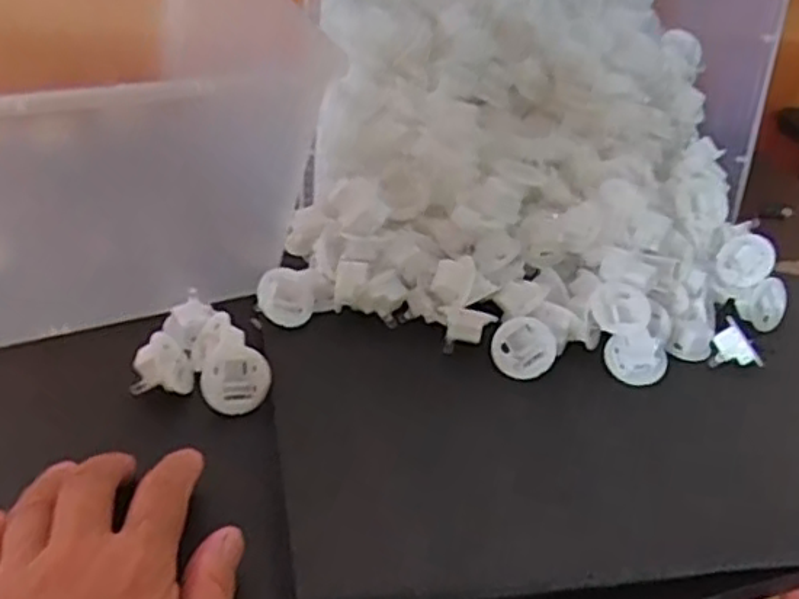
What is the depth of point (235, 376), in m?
0.398
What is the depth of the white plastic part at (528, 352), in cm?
43.6
